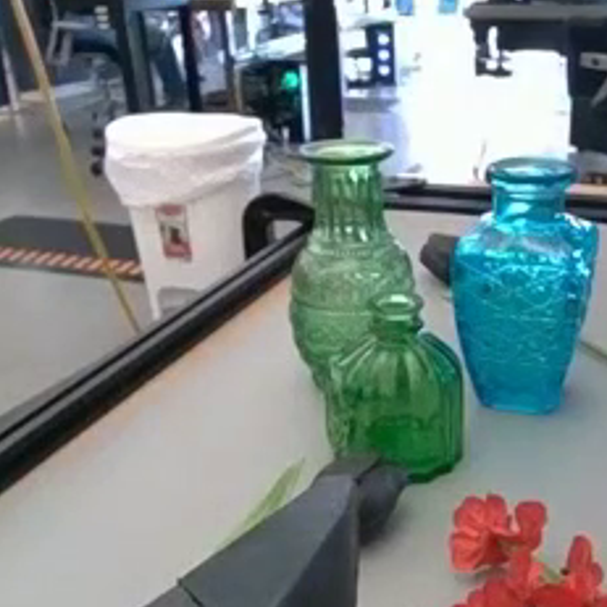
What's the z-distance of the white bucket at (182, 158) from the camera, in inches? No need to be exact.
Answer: 81 in
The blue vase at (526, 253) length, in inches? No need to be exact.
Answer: 5 in
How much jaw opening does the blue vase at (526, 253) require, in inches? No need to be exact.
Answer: 3 in
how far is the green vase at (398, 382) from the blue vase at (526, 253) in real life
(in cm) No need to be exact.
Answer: 9 cm
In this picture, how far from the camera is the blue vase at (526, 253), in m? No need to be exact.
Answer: 0.42 m
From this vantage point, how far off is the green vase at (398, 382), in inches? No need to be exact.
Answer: 16 in
